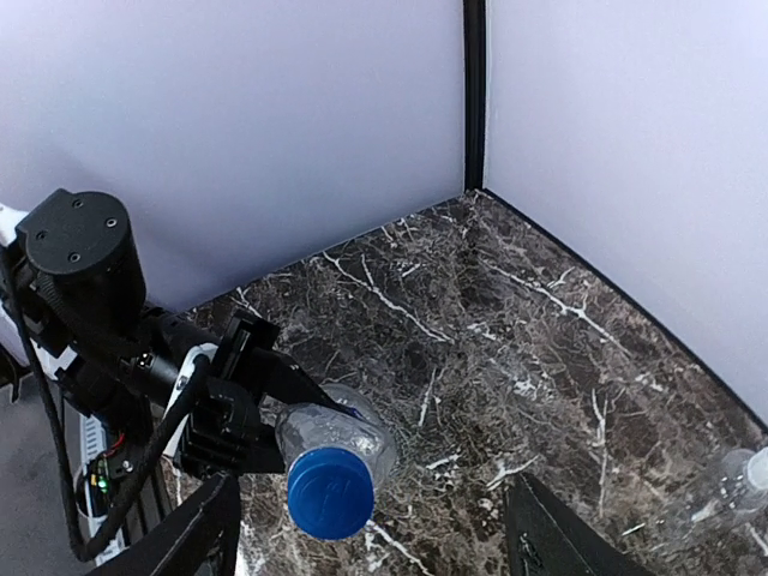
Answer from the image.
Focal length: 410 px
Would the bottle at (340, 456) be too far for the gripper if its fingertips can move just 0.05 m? no
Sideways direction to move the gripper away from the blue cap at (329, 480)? right
